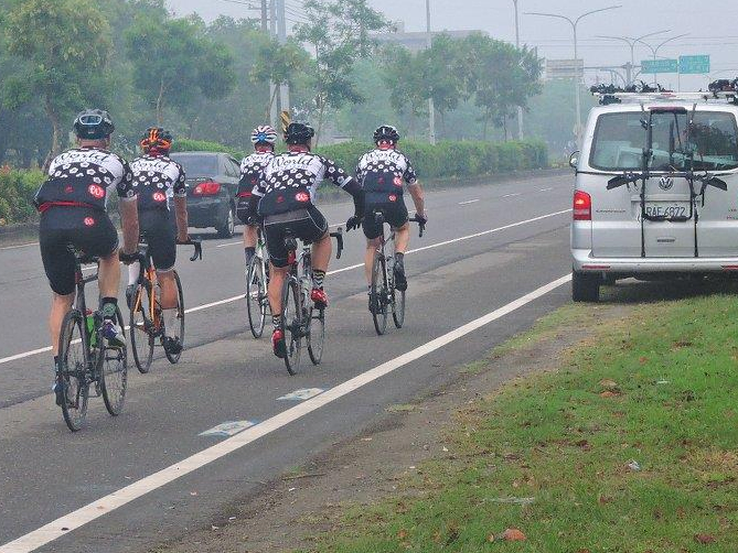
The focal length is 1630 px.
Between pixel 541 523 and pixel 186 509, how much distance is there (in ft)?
5.89

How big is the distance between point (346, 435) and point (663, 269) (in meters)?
6.85

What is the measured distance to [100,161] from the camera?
377 inches

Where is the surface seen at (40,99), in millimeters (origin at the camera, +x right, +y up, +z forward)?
(-12491, 6728, 61900)

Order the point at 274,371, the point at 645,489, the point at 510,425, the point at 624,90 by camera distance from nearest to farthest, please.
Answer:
the point at 645,489
the point at 510,425
the point at 274,371
the point at 624,90

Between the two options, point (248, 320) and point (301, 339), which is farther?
point (248, 320)

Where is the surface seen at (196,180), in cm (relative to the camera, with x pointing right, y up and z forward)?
(-321, 180, 3038)

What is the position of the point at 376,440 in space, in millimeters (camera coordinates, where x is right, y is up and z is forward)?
(43, -908, 9032)

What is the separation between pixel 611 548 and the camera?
6.03 metres

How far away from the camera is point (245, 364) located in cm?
1254

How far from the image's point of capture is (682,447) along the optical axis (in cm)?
804

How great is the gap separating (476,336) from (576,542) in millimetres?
7848

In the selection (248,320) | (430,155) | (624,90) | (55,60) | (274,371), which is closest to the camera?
(274,371)

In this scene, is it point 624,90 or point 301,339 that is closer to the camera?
point 301,339

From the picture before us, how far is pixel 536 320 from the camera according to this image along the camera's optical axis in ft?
49.6

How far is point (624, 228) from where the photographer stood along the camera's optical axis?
1540 centimetres

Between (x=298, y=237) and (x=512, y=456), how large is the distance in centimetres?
427

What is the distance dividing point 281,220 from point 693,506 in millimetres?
5670

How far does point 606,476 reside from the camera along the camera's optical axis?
7.42 m

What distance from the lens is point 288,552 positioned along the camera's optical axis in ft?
21.1

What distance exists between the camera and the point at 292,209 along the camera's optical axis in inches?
466

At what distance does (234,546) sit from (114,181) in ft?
11.9

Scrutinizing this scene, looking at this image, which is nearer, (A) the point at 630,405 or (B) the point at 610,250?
(A) the point at 630,405
